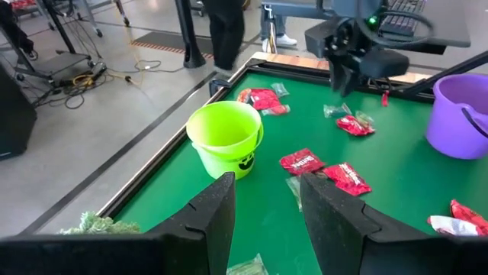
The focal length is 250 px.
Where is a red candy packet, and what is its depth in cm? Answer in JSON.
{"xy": [300, 163], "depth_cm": 53.8}
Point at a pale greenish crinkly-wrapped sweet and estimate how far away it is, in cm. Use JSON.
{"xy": [95, 224], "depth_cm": 31.5}
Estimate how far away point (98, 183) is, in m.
1.66
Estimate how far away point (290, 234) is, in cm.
43.0
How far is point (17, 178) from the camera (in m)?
1.74
